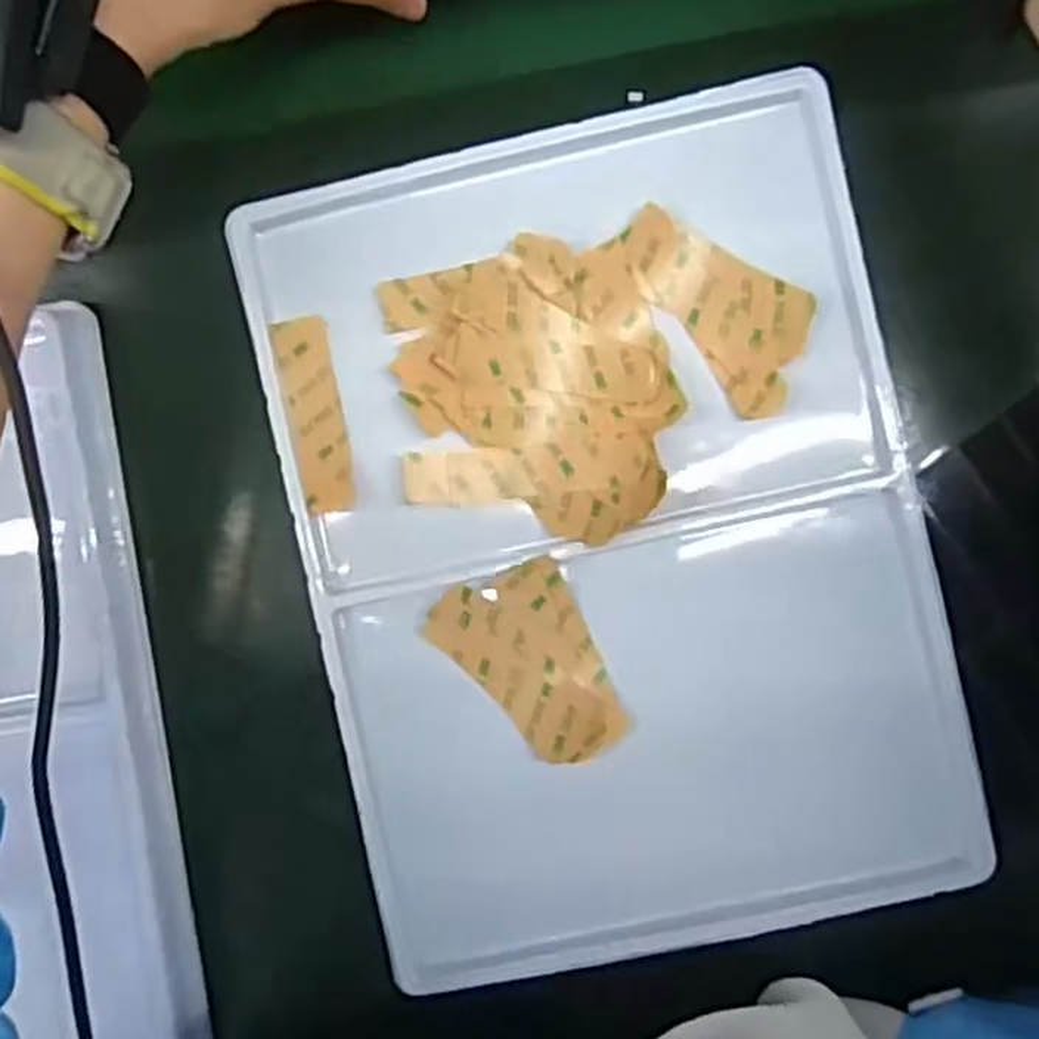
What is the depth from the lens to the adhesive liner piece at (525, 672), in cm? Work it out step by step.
Opposite edges: (484, 581), (575, 763)
Actual size parallel to the image plane ≈ 8.0 cm
Apparent size = √((575 - 484)² + (763 - 581)²) = 203 px
Focal length ≈ 1000 px
Distance = focal length · actual size / apparent size = 1000 · 8.0 / 203 = 39.4 cm
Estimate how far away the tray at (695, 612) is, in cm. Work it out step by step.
Opposite edges: (520, 139), (701, 946)
Actual size parallel to the image plane ≈ 32.9 cm
Apparent size = √((701 - 520)² + (946 - 139)²) = 827 px
Distance = focal length · actual size / apparent size = 1000 · 32.9 / 827 = 39.8 cm
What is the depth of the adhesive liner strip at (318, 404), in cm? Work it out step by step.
Opposite edges: (296, 318), (336, 513)
Actual size parallel to the image plane ≈ 8.0 cm
Apparent size = √((336 - 296)² + (513 - 318)²) = 199 px
Distance = focal length · actual size / apparent size = 1000 · 8.0 / 199 = 40.2 cm
